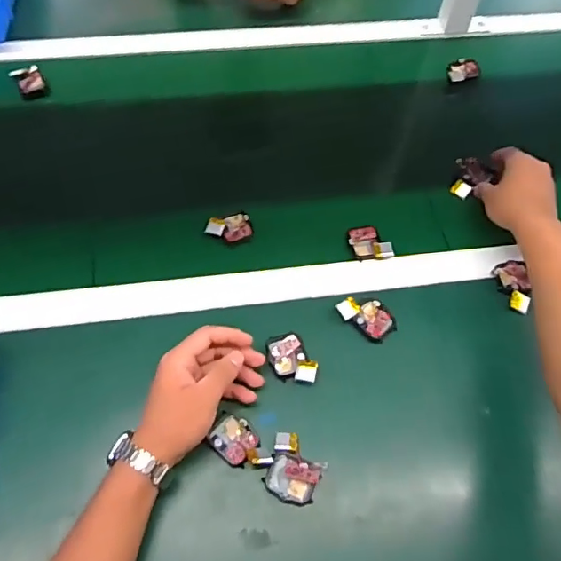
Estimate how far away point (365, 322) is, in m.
0.55
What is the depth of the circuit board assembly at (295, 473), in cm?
47.8
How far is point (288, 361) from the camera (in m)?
0.52
